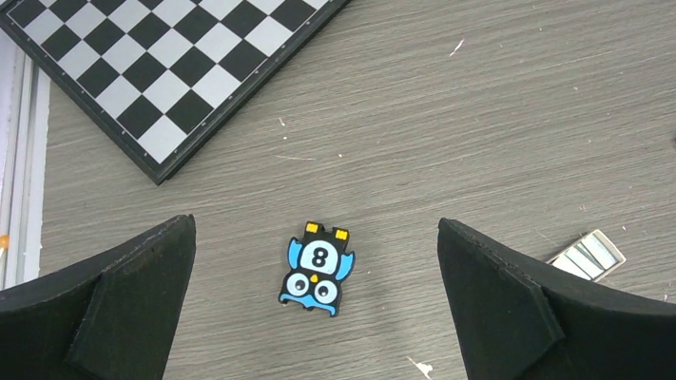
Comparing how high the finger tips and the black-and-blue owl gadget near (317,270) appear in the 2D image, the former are higher.
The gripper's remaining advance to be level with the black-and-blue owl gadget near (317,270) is 2.7 in.
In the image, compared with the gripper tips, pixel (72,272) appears lower.
